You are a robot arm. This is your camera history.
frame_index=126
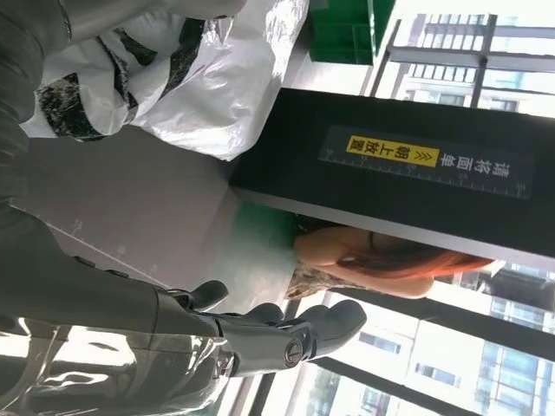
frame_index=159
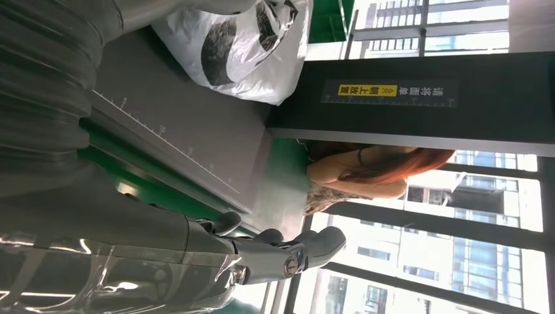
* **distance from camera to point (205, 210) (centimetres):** 38.1
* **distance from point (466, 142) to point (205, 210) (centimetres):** 32.0
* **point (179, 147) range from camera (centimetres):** 27.3
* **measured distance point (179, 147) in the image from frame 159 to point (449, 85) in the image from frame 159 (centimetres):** 31.1
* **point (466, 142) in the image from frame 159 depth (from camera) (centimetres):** 32.1
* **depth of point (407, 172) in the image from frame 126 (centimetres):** 31.1
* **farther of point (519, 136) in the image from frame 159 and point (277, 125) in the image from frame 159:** point (277, 125) in the image from frame 159
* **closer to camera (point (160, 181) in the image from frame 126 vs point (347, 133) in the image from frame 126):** point (160, 181) in the image from frame 126
